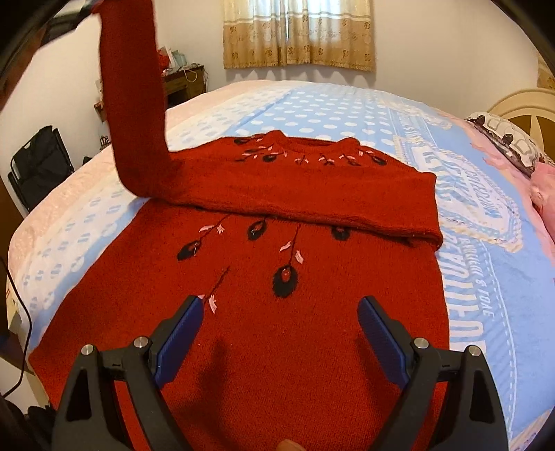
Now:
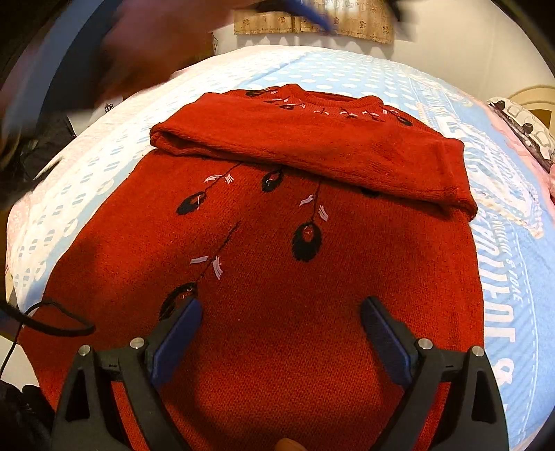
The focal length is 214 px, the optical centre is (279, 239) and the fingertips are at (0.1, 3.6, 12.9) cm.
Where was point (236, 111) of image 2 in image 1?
[224, 165]
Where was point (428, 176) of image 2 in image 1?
[396, 214]
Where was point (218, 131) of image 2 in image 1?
[209, 186]
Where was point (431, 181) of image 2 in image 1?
[399, 219]
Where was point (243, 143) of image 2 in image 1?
[231, 197]
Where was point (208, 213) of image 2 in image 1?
[204, 259]
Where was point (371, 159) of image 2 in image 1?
[345, 203]
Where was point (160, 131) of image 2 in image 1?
[157, 184]
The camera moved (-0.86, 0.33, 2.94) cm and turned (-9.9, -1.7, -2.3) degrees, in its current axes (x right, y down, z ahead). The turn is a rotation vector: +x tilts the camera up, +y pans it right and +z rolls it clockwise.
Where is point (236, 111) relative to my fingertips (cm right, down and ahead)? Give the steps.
In image 1: (224, 165)
Lens distortion: too large to triangulate
Estimated depth: about 23.9 cm
Right of the camera: about -5.5 cm
Down from the camera: about -16.6 cm
From the fingertips = (right, down, depth) - fingertips = (-5.5, -16.6, 23.9) - (0.1, 3.6, 12.9) = (-5.6, -20.2, 11.0) cm
Would closing now pinch that exact spot? no
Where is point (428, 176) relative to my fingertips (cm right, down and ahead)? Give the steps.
In image 1: (396, 214)
Lens distortion: too large to triangulate
Estimated depth: about 15.6 cm
Right of the camera: about 13.7 cm
Down from the camera: about -5.8 cm
From the fingertips = (right, down, depth) - fingertips = (13.7, -5.8, 15.6) - (0.1, 3.6, 12.9) = (13.6, -9.4, 2.7) cm
Would closing now pinch that exact spot? no
